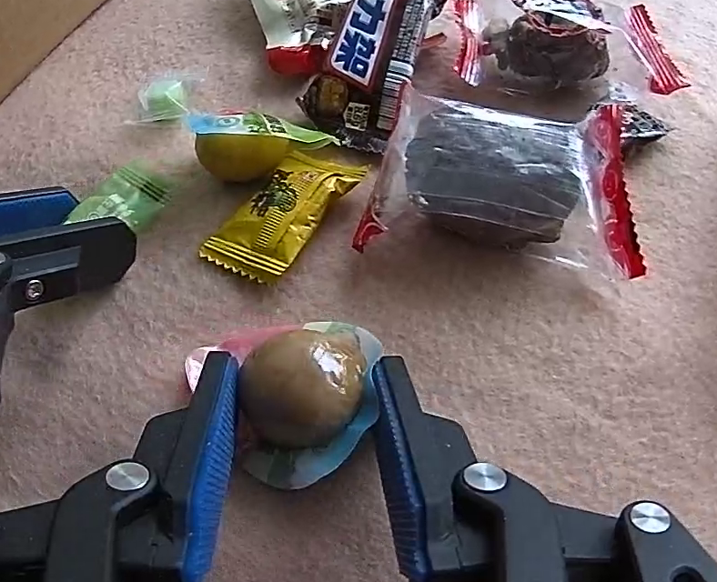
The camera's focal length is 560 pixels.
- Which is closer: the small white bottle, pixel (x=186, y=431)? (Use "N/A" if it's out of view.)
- N/A
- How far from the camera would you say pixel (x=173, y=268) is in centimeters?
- 14.9 centimetres
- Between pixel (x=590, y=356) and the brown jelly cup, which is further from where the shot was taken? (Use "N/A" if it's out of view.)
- Pixel (x=590, y=356)
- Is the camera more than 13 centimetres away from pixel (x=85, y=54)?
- Yes
